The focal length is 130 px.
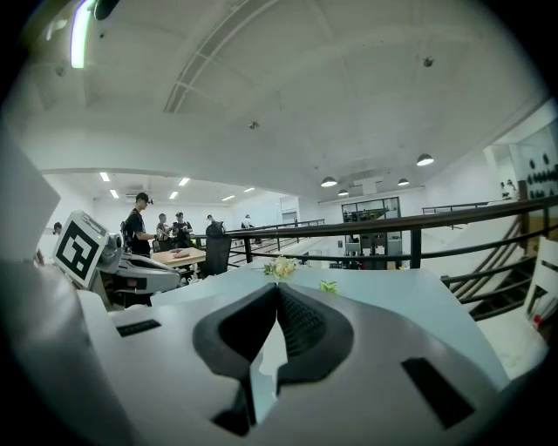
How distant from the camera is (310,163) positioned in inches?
181.70

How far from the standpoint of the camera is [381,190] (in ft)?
16.42

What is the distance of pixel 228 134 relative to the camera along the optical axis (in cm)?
265.6

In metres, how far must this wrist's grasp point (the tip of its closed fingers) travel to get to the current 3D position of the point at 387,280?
0.65

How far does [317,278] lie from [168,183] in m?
6.46

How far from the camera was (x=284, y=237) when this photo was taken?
3.485ft

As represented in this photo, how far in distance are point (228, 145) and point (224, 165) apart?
0.50 meters

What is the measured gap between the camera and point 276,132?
121.53 inches

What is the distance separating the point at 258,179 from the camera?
365.6 centimetres

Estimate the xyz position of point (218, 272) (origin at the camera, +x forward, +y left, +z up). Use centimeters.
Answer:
(126.4, 64.8, -54.0)

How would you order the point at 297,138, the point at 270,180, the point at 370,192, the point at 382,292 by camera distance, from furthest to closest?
the point at 370,192 → the point at 270,180 → the point at 297,138 → the point at 382,292

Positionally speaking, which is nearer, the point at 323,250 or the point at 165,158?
the point at 165,158

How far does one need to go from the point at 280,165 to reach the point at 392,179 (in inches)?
194.95

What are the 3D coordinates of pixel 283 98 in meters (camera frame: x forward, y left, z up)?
(2.097, -0.080, 2.481)

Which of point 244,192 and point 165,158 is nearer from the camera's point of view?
point 165,158

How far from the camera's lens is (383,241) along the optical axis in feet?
18.48

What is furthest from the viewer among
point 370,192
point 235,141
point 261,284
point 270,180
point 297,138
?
point 370,192

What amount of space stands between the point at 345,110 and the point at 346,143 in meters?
1.31

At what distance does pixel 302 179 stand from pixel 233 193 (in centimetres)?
337.3

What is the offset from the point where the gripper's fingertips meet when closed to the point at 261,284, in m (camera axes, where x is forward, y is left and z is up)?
(0.529, 0.085, -0.274)

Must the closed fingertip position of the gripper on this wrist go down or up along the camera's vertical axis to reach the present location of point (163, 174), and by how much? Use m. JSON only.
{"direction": "up", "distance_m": 0.954}

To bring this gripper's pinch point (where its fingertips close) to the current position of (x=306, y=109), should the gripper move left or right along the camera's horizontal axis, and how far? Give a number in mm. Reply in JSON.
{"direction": "right", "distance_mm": 598}

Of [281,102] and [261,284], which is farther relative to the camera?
[281,102]

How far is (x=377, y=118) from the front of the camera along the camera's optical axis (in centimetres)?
238.4

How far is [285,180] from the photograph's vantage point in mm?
4512

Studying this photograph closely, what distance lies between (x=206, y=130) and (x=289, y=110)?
6.075 ft

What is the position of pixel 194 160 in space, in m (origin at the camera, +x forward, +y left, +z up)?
(2.292, 1.745, 1.243)
